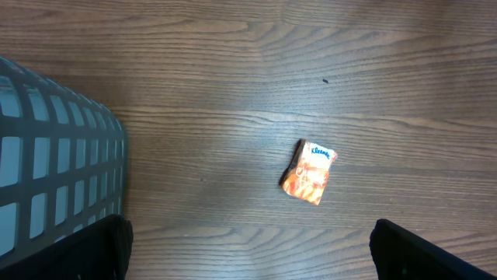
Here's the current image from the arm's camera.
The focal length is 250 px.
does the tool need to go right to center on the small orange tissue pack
Yes.
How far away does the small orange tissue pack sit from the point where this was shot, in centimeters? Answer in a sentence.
The scene depth at the small orange tissue pack is 32.4 cm.
